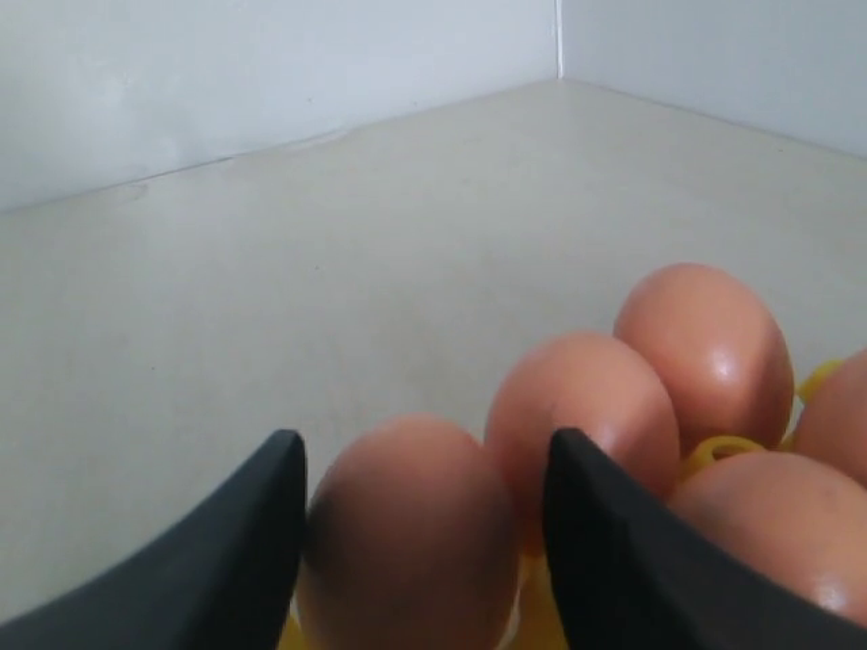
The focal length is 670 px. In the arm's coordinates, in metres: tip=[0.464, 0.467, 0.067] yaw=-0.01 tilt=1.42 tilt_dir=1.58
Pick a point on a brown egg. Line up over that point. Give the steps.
Brown egg: pixel (411, 562)
Spot straight below the gripper: (428, 473)
Gap right in the picture ≈ -0.003 m
Gap up in the picture ≈ -0.019 m
Picture right, in the arm's axes = (cos(yaw), sin(yaw)) = (cos(-0.01), sin(-0.01)) = (1.000, -0.010)
Picture up, in the arm's axes = (-sin(yaw), cos(yaw)) = (0.010, 1.000)
Move = gap right × picture right + gap up × picture up = -0.003 × (1.000, -0.010) + (-0.019) × (0.010, 1.000) = (-0.003, -0.019) m
New position = tip + move = (0.464, 0.467) + (-0.003, -0.019) = (0.461, 0.448) m
Length of the move = √((-0.003)² + (-0.019)²) = 0.019 m
Lined up before moving (within 0.02 m)? 0.019 < 0.02, so yes
